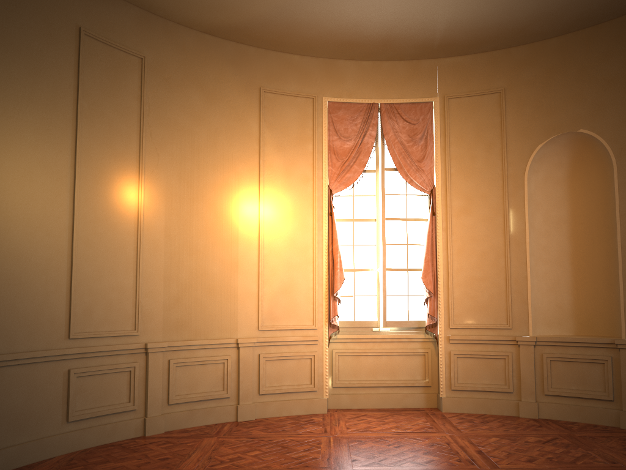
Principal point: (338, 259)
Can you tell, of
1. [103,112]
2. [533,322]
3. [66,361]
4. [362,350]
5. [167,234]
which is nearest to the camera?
[66,361]

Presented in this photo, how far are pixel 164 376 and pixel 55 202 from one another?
1.97 meters

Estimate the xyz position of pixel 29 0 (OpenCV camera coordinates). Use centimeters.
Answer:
(-256, -215, 449)

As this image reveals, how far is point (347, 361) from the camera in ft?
21.7

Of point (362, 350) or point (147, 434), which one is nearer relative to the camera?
point (147, 434)

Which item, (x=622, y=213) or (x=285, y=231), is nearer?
(x=622, y=213)

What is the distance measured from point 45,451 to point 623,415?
5.35 metres

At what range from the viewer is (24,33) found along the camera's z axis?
4.44 metres

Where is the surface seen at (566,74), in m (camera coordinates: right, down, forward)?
(2.55, -2.07, 6.05)

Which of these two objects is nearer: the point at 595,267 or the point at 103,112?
the point at 103,112

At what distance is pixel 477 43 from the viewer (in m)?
6.30

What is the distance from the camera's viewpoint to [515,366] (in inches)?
241

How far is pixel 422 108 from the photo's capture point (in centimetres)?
667

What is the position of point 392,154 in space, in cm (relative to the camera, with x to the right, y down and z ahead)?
(67, -129, 664)

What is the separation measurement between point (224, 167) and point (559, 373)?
170 inches

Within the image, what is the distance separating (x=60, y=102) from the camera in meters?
4.74

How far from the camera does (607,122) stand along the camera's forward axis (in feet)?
18.9

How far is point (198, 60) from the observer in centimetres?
595

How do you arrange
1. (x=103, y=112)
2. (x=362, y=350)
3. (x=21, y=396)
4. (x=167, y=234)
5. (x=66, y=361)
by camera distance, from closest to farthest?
(x=21, y=396)
(x=66, y=361)
(x=103, y=112)
(x=167, y=234)
(x=362, y=350)

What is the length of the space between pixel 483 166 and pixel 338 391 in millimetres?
3212

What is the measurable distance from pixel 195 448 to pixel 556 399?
380 cm

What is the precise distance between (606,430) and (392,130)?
4.04m

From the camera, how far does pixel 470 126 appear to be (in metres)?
6.50
